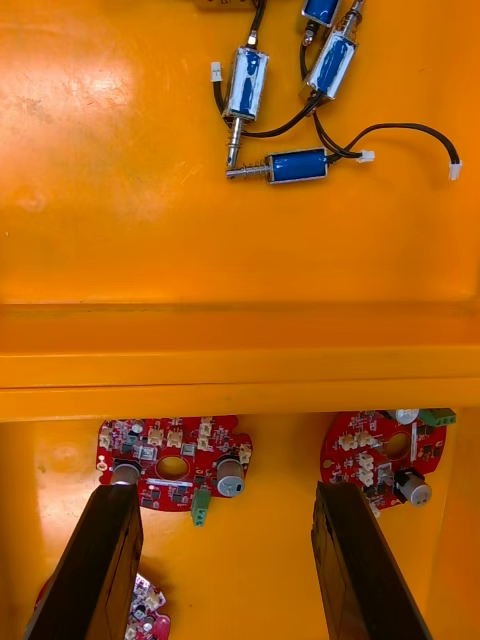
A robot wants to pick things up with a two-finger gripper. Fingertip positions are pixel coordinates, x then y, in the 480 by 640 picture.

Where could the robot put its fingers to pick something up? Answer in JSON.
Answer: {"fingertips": [[213, 46], [319, 196]]}

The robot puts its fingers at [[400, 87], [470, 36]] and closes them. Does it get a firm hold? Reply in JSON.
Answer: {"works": false, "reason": "misses"}

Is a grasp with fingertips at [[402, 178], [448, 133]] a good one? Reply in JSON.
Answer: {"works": true}

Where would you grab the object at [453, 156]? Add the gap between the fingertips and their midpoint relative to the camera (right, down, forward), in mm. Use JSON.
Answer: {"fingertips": [[403, 163], [441, 130]], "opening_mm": 26, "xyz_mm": [101, -87, 206]}

